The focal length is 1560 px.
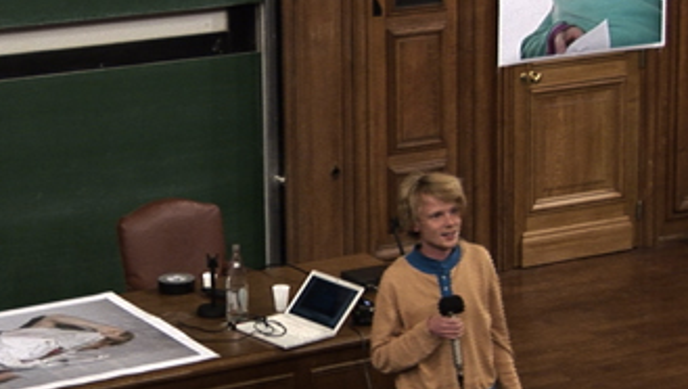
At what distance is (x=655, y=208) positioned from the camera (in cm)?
838

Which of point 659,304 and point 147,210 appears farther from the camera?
point 659,304

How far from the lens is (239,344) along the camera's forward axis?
16.4 feet

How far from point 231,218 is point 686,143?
2.68 metres

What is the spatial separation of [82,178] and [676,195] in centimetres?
339

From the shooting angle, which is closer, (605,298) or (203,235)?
(203,235)

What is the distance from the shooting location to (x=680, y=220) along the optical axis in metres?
8.49

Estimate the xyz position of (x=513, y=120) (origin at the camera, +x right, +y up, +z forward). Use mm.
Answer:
(855, 375, 7853)

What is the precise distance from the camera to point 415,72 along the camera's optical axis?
7.56m

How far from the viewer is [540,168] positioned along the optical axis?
26.3 ft

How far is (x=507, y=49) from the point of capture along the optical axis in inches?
305

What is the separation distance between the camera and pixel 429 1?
751 centimetres

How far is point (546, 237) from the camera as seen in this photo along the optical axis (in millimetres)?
8100

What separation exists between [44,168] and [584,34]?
114 inches

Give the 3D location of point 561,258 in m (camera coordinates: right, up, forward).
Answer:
(1.14, -0.33, 8.18)

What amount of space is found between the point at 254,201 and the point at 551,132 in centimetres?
172

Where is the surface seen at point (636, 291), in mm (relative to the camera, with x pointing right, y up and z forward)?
(1456, -483, 7772)

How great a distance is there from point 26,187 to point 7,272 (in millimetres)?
372

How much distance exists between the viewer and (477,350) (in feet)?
13.8

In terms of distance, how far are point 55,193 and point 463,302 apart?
308 centimetres

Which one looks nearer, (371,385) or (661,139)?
(371,385)
